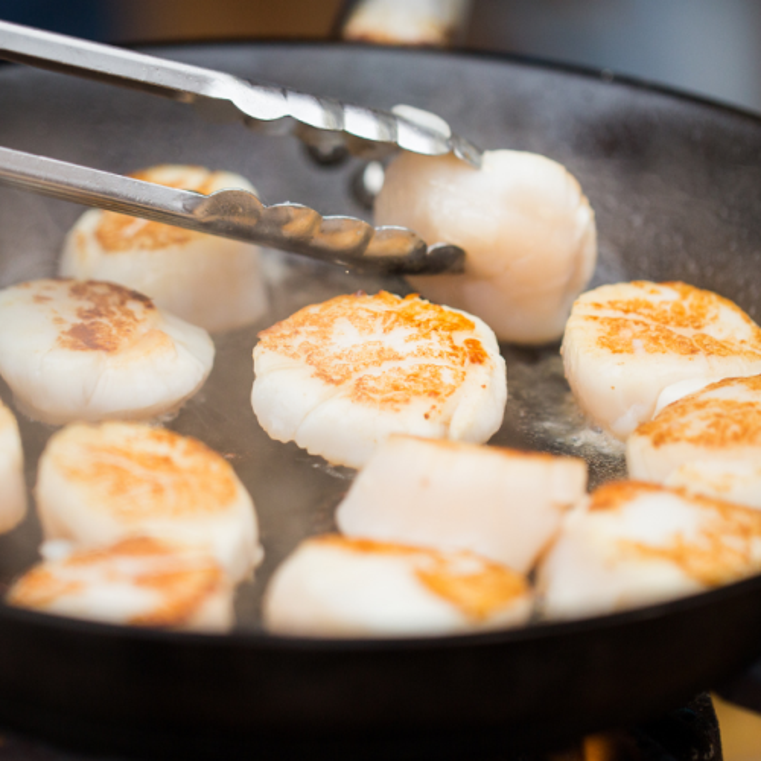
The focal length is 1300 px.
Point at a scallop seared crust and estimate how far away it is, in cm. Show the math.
Location: (391, 592)
Edges: (267, 589), (531, 595)
Apparent size = √((531 - 267)² + (595 - 589)²) = 264 px
Physical size ≈ 4.3 cm
Depth = focal length × physical size / apparent size = 1300 × 4.3 / 264 = 21.2 cm
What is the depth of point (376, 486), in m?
0.240
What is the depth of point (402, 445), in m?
0.240
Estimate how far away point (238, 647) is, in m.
0.188
